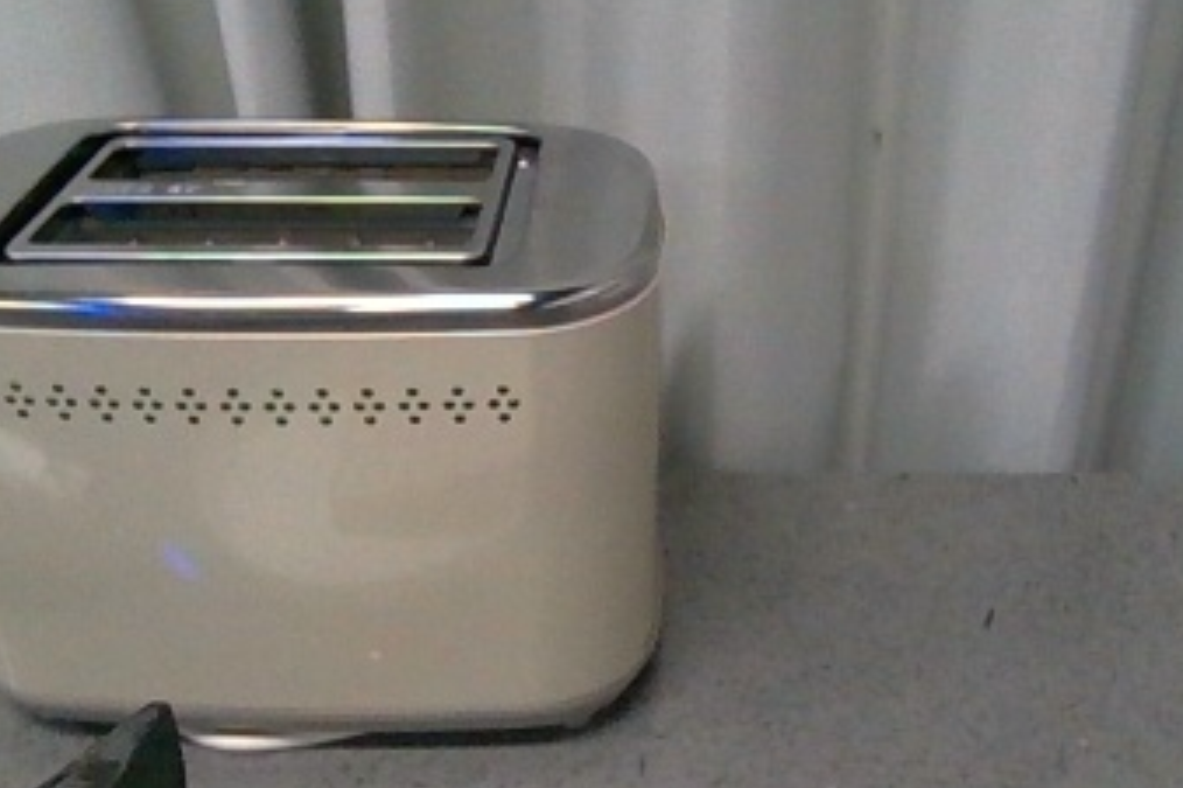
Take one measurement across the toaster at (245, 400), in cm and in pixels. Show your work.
True size ≈ 22.3 cm
Edges: (245, 124), (245, 744)
Apparent size = 744 - 124 = 620 px
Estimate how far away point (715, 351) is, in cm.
63.5
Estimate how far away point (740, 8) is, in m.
0.556
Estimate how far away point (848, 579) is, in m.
0.583
